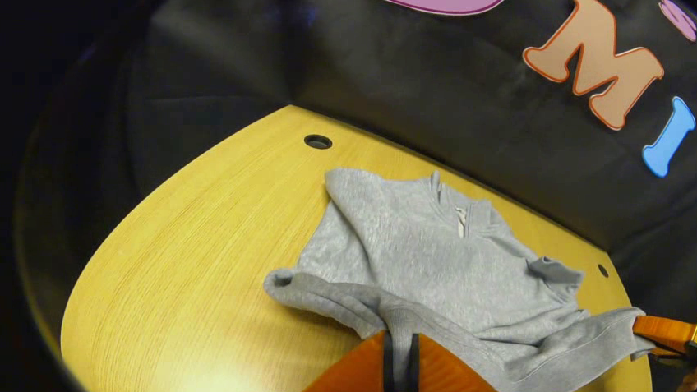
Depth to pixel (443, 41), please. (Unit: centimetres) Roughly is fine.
about 35 centimetres

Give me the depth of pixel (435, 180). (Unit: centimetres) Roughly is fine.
about 44 centimetres

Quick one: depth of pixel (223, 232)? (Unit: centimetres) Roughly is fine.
about 28 centimetres

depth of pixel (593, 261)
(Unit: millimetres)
about 444 millimetres

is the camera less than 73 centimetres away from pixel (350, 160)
yes

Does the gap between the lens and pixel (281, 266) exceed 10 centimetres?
yes

